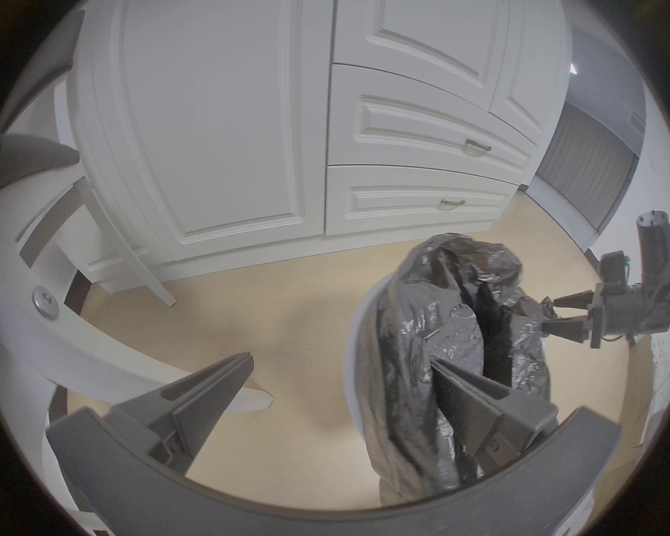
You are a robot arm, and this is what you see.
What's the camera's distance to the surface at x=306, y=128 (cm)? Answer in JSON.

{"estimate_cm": 25.8}

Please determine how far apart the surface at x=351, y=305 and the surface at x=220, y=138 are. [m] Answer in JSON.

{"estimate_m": 0.436}

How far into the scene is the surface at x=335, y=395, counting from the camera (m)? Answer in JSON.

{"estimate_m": 0.308}

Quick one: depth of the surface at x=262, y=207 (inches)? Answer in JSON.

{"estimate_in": 13.9}

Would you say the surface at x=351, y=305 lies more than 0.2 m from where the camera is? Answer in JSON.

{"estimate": true}

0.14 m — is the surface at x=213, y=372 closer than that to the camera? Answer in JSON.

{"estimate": true}

